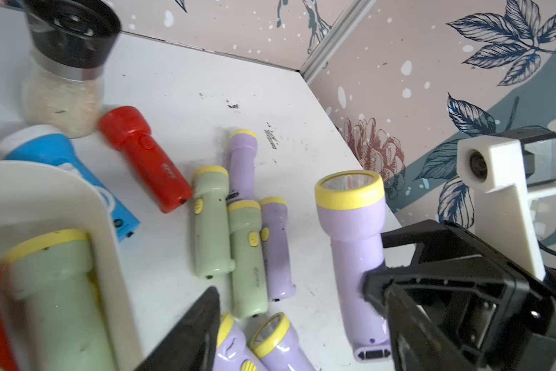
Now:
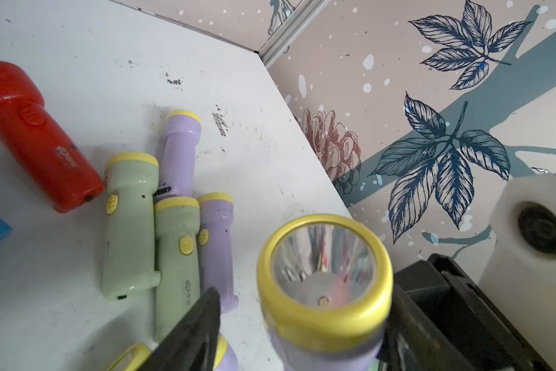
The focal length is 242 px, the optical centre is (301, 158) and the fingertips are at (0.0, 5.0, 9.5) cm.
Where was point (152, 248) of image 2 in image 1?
[228, 241]
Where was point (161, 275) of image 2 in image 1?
[235, 262]
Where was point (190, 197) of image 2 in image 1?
[253, 200]
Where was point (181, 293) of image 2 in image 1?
[252, 277]
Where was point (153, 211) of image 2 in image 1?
[227, 211]
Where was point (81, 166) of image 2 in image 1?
[178, 178]
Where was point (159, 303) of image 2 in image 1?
[235, 284]
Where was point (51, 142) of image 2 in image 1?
[159, 160]
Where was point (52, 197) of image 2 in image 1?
[160, 201]
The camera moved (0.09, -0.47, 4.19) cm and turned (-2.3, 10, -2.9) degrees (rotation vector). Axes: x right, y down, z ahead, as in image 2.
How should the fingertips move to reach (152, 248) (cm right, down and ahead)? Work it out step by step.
Match in image 1: (228, 241)
Lens distortion: small
Without the rotation = (228, 241) rotated by (2.3, -10, 2.9) degrees = (176, 231)
Parallax in x = 176 - 152 = 24 px
Pixels from centre = 176 - 301 = -125 px
Depth = (focal length × move right - pixels from centre × move ahead) / parallax = (242 × 0.09 - (-125) × 4.19) / 24 = (21.78 - (-523.75)) / 24 = 545.53 / 24 = 22.7 cm
Right of the camera ≈ -14.0 cm
Down from the camera ≈ 8.1 cm
From the fingertips = (right, down, depth) - fingertips = (-14.0, 8.1, 22.7) - (0.0, 5.0, 9.5) = (-14.0, 3.1, 13.2) cm
Between the fingers? no
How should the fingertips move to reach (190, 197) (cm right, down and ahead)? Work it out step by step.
Match in image 1: (253, 200)
Lens distortion: small
Without the rotation = (253, 200) rotated by (2.3, -10, 2.9) degrees = (206, 188)
Parallax in x = 206 - 190 = 16 px
Pixels from centre = 206 - 301 = -95 px
Depth = (focal length × move right - pixels from centre × move ahead) / parallax = (242 × 0.09 - (-95) × 4.19) / 16 = (21.78 - (-398.05)) / 16 = 419.83 / 16 = 26.2 cm
Right of the camera ≈ -12.1 cm
Down from the camera ≈ 4.0 cm
From the fingertips = (right, down, depth) - fingertips = (-12.1, 4.0, 26.2) - (0.0, 5.0, 9.5) = (-12.1, -1.0, 16.7) cm
Between the fingers? no
